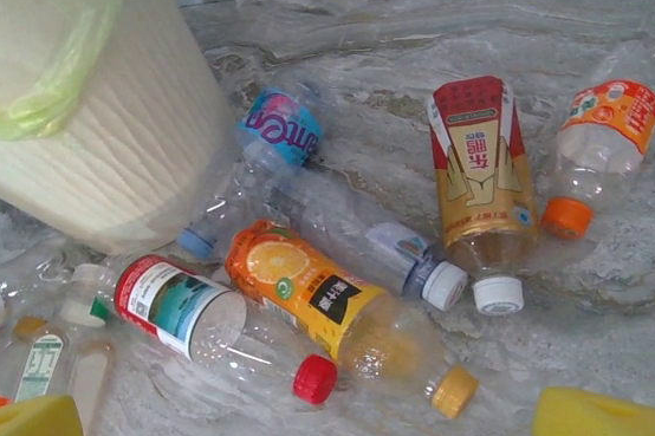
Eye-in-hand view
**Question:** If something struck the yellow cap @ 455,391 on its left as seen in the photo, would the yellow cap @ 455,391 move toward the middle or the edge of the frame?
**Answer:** The edge.

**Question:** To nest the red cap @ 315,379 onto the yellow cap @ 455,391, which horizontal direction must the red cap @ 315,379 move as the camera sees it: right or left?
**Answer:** Right.

